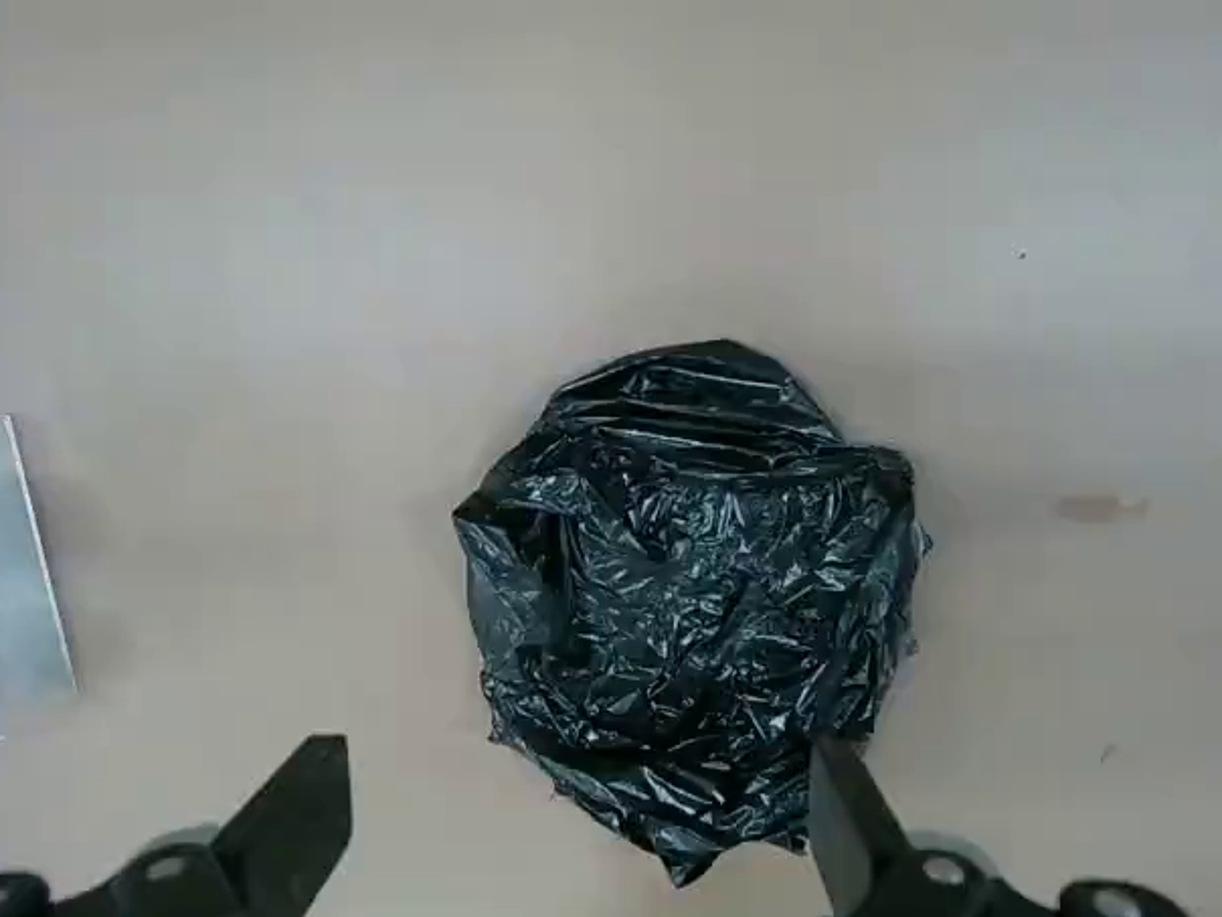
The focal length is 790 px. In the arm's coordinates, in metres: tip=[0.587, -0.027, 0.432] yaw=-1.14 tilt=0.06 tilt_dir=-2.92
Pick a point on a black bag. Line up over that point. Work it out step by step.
Black bag: at (694, 608)
Spot straight below the gripper: (632, 460)
Error right in the image ≈ 0.046 m
Error up in the image ≈ -0.117 m
Image right, in the arm's axes = (cos(yaw), sin(yaw)) = (cos(-1.14), sin(-1.14)) = (0.418, -0.909)
Image up, in the arm's axes = (-sin(yaw), cos(yaw)) = (0.909, 0.418)
Move = error right · image right + error up · image up = 0.046 · (0.418, -0.909) + (-0.117) · (0.909, 0.418) = (-0.087, -0.091) m
New position = tip + move = (0.587, -0.027) + (-0.087, -0.091) = (0.500, -0.118) m
Distance to move = √((-0.087)² + (-0.091)²) = 0.126 m
Already lined up (within 0.02 m)? 0.126 ≥ 0.02, so no
